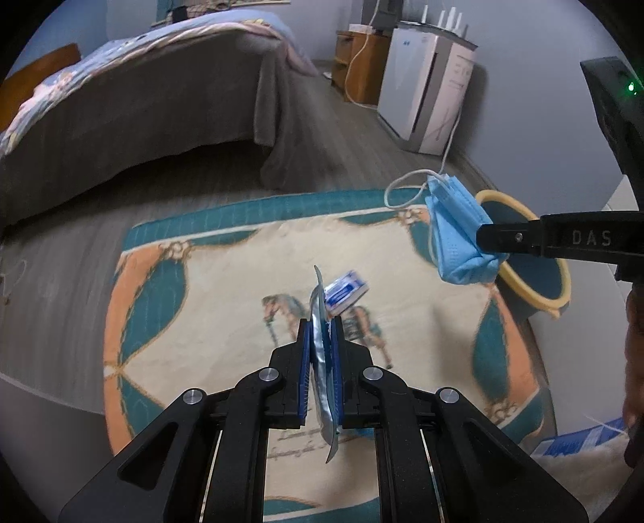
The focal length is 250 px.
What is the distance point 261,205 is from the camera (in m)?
0.328

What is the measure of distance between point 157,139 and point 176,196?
203mm

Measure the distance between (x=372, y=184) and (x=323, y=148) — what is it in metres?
0.277

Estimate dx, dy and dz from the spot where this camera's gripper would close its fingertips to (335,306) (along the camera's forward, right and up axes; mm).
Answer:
(129, 14, -8)

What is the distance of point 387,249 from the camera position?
0.317m

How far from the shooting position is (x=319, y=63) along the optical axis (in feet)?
7.207

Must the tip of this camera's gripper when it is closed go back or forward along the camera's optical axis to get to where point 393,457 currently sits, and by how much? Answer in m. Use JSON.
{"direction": "back", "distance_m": 0.090}

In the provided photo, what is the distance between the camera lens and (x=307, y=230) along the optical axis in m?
0.320

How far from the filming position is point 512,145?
0.644m

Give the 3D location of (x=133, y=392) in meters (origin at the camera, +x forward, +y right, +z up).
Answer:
(0.177, -0.198, -0.133)

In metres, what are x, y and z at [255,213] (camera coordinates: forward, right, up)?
(0.321, -0.091, 0.071)

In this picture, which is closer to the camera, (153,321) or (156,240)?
(153,321)

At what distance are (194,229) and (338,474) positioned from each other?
32.7cm

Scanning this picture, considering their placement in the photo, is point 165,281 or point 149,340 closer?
point 149,340

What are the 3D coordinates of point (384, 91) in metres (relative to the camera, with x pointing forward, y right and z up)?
(1.025, 0.317, 0.898)

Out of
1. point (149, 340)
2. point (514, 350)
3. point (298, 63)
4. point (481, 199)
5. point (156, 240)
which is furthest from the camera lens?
point (298, 63)

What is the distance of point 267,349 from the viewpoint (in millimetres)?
235

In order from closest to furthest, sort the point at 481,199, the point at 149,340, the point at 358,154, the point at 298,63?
the point at 149,340
the point at 481,199
the point at 298,63
the point at 358,154

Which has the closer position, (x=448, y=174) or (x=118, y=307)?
(x=118, y=307)

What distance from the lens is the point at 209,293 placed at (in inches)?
10.22

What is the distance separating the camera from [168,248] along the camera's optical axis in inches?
10.90

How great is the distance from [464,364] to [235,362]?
245mm

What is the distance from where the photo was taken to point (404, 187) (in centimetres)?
39.7

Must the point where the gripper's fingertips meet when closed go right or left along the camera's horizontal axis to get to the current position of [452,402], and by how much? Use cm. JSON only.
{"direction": "right", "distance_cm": 3.8}

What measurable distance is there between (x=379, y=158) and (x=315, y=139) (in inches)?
10.94

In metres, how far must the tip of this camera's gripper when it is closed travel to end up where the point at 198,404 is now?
0.083

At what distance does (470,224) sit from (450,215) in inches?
0.70
